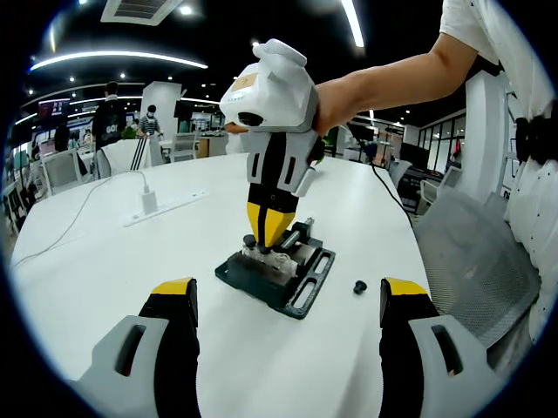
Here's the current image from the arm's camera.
| the spot at <384, 242> camera range (centimeters) | 36.1 |
| the spot at <225, 242> camera range (centimeters) | 31.1 |
| the spot at <200, 109> camera range (centimeters) | 546.8 |
| the spot at <278, 235> camera range (centimeters) | 19.6 |
